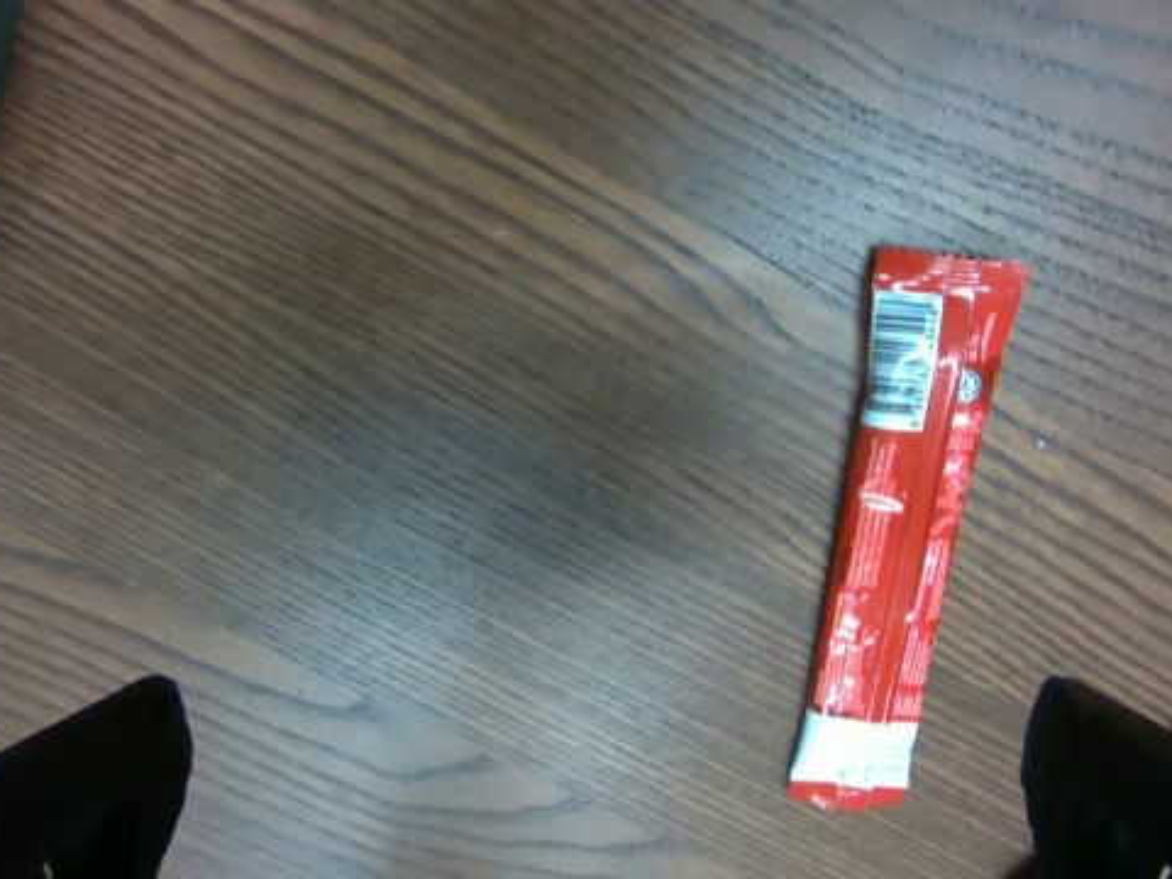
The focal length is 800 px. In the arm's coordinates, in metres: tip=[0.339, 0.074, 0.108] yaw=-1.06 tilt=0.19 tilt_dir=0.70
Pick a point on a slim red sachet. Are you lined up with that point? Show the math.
Slim red sachet: pixel (946, 296)
Spot straight below the gripper: (608, 450)
Error right in the picture ≈ 0.079 m
Error up in the picture ≈ 0.041 m
Picture right, in the arm's axes = (cos(yaw), sin(yaw)) = (cos(-1.06), sin(-1.06)) = (0.489, -0.872)
Picture up, in the arm's axes = (-sin(yaw), cos(yaw)) = (0.872, 0.489)
Move = error right × picture right + error up × picture up = 0.079 × (0.489, -0.872) + 0.041 × (0.872, 0.489) = (0.074, -0.049) m
Target = tip + move = (0.339, 0.074) + (0.074, -0.049) = (0.413, 0.025) m
Length of the move = √(0.074² + (-0.049)²) = 0.089 m
Lined up (within 0.02 m)? 0.089 ≥ 0.02, so no
